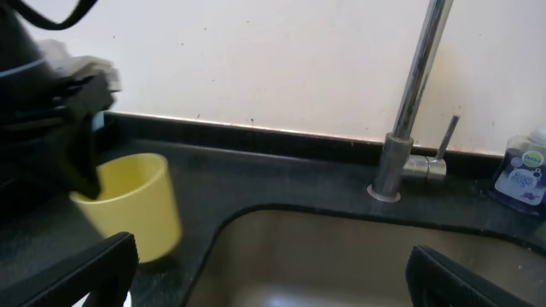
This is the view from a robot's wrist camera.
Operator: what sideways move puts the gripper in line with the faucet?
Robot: Right: 0.172 m
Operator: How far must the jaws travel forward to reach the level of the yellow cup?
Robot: 0.104 m
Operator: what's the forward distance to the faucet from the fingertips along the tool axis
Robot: 0.263 m
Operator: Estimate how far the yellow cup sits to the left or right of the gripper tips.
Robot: Left: 0.113 m
